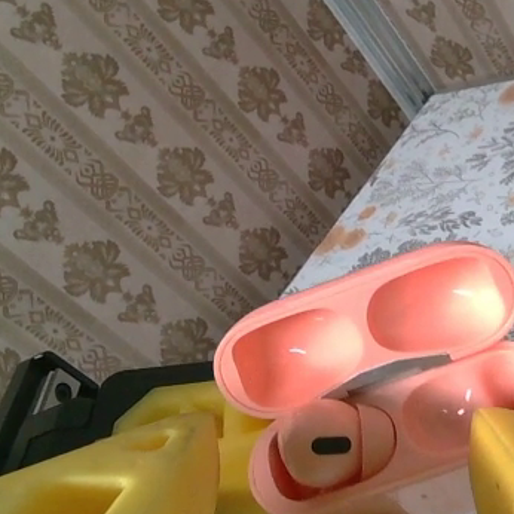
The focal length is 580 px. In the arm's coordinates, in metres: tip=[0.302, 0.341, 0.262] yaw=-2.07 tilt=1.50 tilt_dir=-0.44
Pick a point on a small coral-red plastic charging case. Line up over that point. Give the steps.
Small coral-red plastic charging case: at (443, 299)
Where the gripper would land: (398, 485)
Error right in the image ≈ 0.021 m
Error up in the image ≈ 0.023 m
Image right, in the arm's axes = (cos(yaw), sin(yaw)) = (cos(-2.07), sin(-2.07)) = (-0.479, -0.878)
Image up, in the arm's axes = (-sin(yaw), cos(yaw)) = (0.878, -0.479)
Move = error right × image right + error up × image up = 0.021 × (-0.479, -0.878) + 0.023 × (0.878, -0.479) = (0.010, -0.029) m
Target = tip + move = (0.302, 0.341) + (0.010, -0.029) = (0.312, 0.312) m
Length of the move = √(0.010² + (-0.029)²) = 0.031 m
Lined up already (within 0.02 m)? 0.031 ≥ 0.02, so no
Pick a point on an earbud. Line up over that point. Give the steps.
Earbud: at (334, 443)
Where the gripper would land: (398, 485)
Error right in the image ≈ -0.008 m
Error up in the image ≈ 0.008 m
Image right, in the arm's axes = (cos(yaw), sin(yaw)) = (cos(-2.07), sin(-2.07)) = (-0.479, -0.878)
Image up, in the arm's axes = (-sin(yaw), cos(yaw)) = (0.878, -0.479)
Move = error right × image right + error up × image up = -0.008 × (-0.479, -0.878) + 0.008 × (0.878, -0.479) = (0.011, 0.003) m
Target = tip + move = (0.302, 0.341) + (0.011, 0.003) = (0.313, 0.344) m
Length of the move = √(0.011² + 0.003²) = 0.011 m
Lined up already (within 0.02 m)? 0.011 < 0.02, so yes
